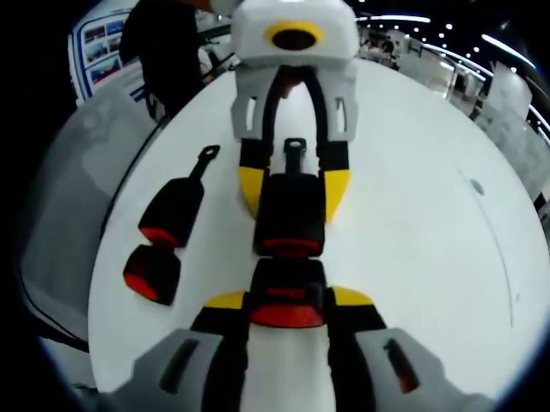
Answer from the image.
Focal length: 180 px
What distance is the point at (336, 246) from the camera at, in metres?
Looks like 0.146 metres.
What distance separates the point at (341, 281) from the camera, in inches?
Its depth is about 5.0 inches.
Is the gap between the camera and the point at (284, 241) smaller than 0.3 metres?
Yes
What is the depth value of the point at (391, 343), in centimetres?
It's 4.4 centimetres away.
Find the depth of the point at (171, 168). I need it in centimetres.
Roughly 22.6 centimetres.
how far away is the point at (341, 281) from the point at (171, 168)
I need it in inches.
They're about 10.1 inches apart.
